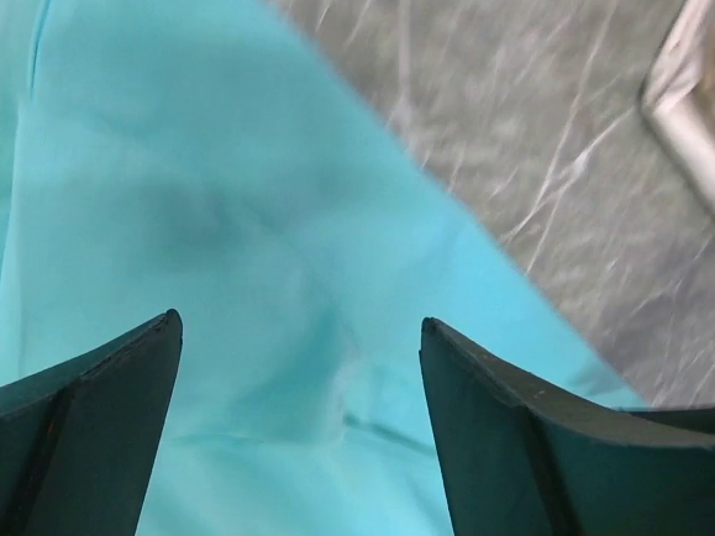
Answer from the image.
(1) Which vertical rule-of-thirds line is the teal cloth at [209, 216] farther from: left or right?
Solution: right
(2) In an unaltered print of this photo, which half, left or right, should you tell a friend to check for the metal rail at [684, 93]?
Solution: right
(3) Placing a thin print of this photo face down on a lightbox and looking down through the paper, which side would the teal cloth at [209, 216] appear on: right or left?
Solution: right
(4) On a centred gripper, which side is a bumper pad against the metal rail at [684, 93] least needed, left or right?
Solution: left
